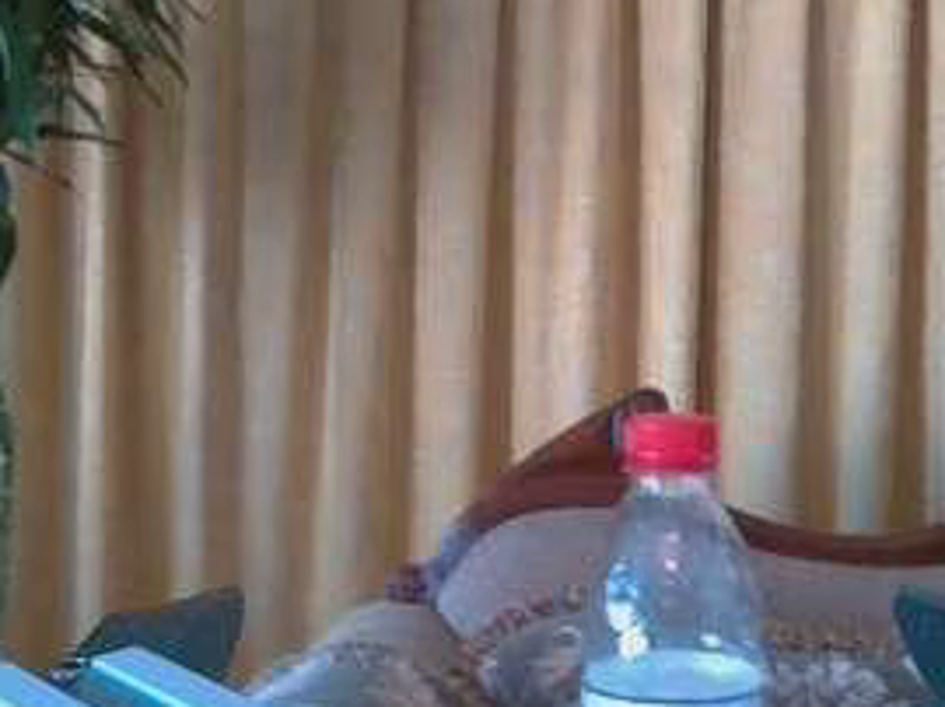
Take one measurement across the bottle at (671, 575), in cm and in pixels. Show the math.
Real size ≈ 5.2 cm
Endpoints: (607, 575), (754, 575)
Size in pixels = 754 − 607 = 147 px
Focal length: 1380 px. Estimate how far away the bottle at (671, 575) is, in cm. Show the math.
Distance = focal length × real size / size in pixels = 1380 × 5.2 / 147 = 48.8 cm
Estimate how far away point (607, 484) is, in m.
1.875
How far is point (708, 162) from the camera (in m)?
2.410
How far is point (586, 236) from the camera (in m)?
2.427
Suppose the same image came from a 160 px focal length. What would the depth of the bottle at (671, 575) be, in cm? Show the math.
Distance = focal length × real size / size in pixels = 160 × 5.2 / 147 = 5.7 cm
